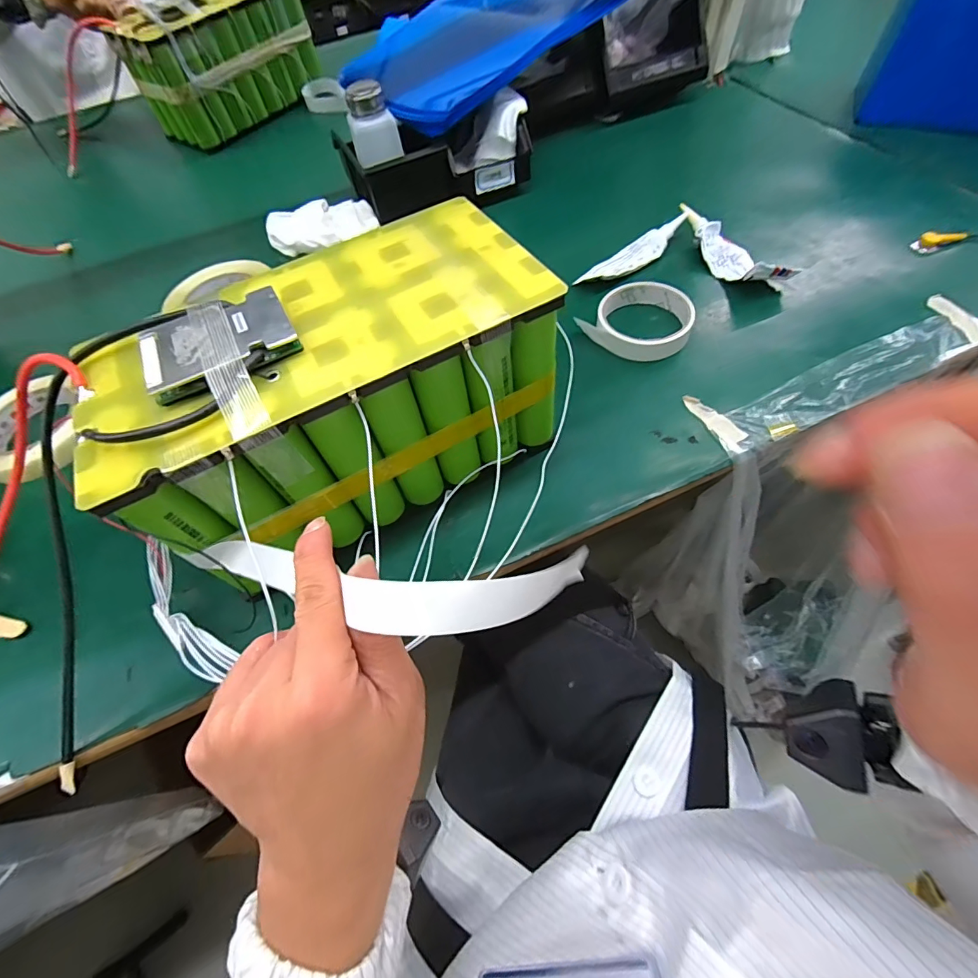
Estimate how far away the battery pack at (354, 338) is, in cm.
32.6
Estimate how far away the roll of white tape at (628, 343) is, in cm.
43.5
